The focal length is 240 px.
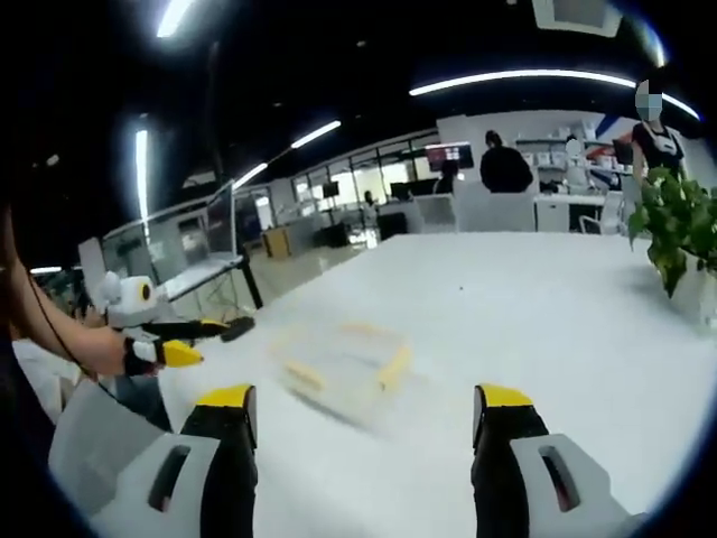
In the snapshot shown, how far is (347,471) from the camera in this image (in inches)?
7.18

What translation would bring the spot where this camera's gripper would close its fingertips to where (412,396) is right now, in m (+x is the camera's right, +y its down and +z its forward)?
(0.053, 0.098, 0.142)

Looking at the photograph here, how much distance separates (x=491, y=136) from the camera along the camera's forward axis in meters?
1.846

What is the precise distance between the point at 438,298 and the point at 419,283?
0.109 meters

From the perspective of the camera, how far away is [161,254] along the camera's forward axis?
374.9cm

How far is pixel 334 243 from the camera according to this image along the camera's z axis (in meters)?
4.920

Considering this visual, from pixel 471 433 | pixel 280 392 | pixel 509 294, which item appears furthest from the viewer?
pixel 509 294

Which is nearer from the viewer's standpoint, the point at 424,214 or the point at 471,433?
the point at 471,433

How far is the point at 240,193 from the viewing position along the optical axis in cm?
492.0

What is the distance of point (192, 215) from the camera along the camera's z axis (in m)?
4.125

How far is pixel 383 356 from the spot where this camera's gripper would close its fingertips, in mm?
243

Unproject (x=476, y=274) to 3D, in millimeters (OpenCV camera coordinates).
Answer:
(301, -4, 574)

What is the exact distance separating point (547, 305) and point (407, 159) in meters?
5.371

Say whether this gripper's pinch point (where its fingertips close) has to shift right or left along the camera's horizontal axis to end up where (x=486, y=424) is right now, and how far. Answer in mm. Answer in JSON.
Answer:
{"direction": "right", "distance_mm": 37}

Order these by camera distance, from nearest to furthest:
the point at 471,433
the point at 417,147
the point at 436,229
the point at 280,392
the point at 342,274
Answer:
1. the point at 471,433
2. the point at 280,392
3. the point at 342,274
4. the point at 436,229
5. the point at 417,147

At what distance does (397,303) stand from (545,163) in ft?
16.785

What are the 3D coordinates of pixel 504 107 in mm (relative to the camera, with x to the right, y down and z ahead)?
(3057, -3621, 3427)

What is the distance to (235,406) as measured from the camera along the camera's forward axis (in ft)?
0.246

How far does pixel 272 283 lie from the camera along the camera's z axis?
3535 millimetres

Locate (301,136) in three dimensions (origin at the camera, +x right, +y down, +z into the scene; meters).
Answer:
(-1.312, -3.035, 4.406)

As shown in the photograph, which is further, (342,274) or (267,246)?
(267,246)

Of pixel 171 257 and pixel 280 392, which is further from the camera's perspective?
pixel 171 257

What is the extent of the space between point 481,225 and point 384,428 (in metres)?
1.368

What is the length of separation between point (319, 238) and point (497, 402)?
5.232 m

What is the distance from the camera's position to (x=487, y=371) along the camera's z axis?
0.270 metres

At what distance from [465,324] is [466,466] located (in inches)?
10.37

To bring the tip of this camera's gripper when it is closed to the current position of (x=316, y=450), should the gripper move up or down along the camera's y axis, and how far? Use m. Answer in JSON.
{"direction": "down", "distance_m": 0.143}
